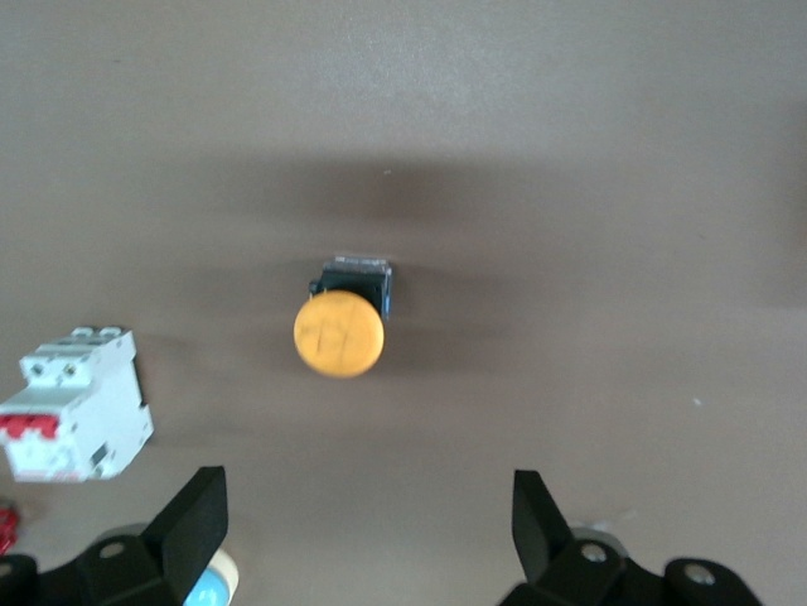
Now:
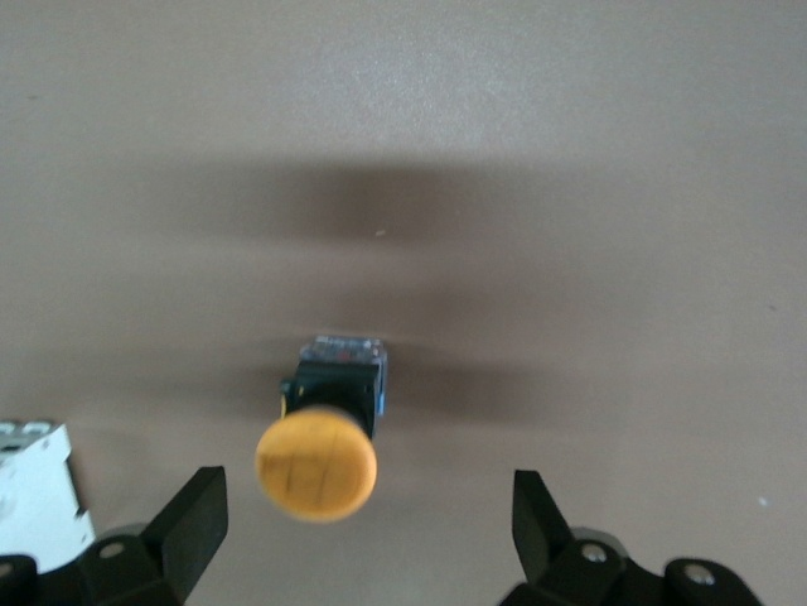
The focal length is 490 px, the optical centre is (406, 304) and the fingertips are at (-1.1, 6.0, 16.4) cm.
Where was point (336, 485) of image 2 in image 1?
[353, 346]
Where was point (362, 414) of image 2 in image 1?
[372, 303]
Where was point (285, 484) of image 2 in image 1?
[316, 345]
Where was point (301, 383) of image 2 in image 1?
[325, 284]
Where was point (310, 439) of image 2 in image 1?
[335, 310]
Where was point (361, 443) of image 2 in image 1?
[372, 314]
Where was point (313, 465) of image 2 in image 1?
[337, 330]
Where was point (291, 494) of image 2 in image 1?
[321, 353]
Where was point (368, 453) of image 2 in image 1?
[378, 322]
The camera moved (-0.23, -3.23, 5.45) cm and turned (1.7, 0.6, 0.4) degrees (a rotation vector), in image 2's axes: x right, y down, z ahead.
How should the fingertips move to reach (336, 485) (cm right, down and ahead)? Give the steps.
Same point in image 1: (353, 346)
Lens distortion: small
Without the rotation = (353, 346) rotated by (-1.7, -0.6, -0.4) degrees = (348, 361)
Disparity in y = 361 − 485 = -124 px
Pixels from centre = 361 − 304 = 57 px
Depth = (focal length × move down − pixels from centre × move ahead) ÷ disparity = (490 × (-3.23) − 57 × 5.45) ÷ (-124) = (-1582.7 − 310.65) ÷ (-124) = -1893.35 ÷ (-124) = 15.3 cm
Right of the camera = (x − centre x) × depth ÷ focal length = (336 − 406) × 15.3 ÷ 490 = -2.2 cm
Down from the camera = (y − centre y) × depth ÷ focal length = (485 − 304) × 15.3 ÷ 490 = 5.7 cm
Offset = (right, down, depth) − fingertips = (-2.2, 5.7, 15.3) − (-1.1, 6.0, 16.4) = (-1.1, -0.3, -1.1) cm
Is that point where the fingertips would close? yes
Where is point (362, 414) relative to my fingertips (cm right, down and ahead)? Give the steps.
Same point in image 1: (372, 303)
Lens distortion: small
Without the rotation = (372, 303) rotated by (-1.7, -0.6, -0.4) degrees = (367, 318)
Disparity in y = 318 − 414 = -96 px
Pixels from centre = 318 − 304 = 14 px
Depth = (focal length × move down − pixels from centre × move ahead) ÷ disparity = (490 × (-3.23) − 14 × 5.45) ÷ (-96) = (-1582.7 − 76.3) ÷ (-96) = -1659 ÷ (-96) = 17.3 cm
Right of the camera = (x − centre x) × depth ÷ focal length = (362 − 406) × 17.3 ÷ 490 = -1.6 cm
Down from the camera = (y − centre y) × depth ÷ focal length = (414 − 304) × 17.3 ÷ 490 = 3.9 cm
Offset = (right, down, depth) − fingertips = (-1.6, 3.9, 17.3) − (-1.1, 6.0, 16.4) = (-0.5, -2.1, 0.9) cm
Is that point where the fingertips would close? no
